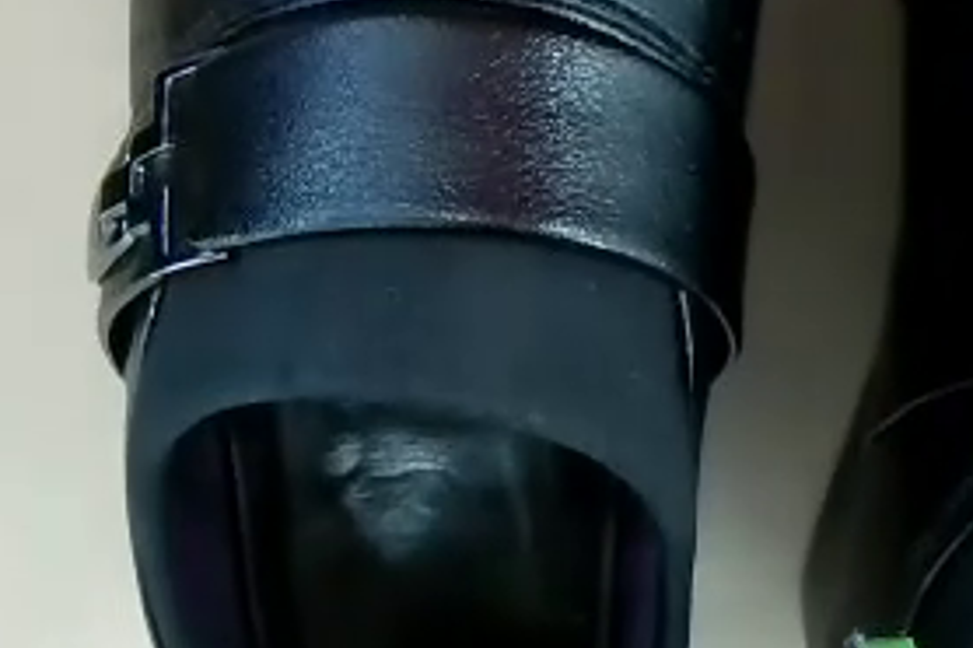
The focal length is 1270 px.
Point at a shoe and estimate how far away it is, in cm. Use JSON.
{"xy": [428, 194], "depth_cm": 12.2}
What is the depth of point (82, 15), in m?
0.200
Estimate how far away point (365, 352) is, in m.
0.121
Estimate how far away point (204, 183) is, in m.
0.130
